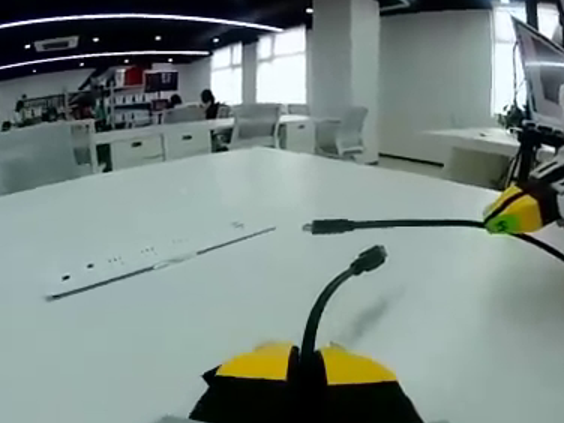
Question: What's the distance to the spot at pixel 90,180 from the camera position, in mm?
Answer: 744 mm.

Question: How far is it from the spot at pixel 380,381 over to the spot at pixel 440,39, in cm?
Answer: 543.4 cm.

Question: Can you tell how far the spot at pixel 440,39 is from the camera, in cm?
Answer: 404.1 cm.

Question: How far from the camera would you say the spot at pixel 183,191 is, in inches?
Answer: 24.5 in.

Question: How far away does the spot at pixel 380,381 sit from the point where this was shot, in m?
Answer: 0.078 m.

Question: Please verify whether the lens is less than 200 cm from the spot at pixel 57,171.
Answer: Yes.

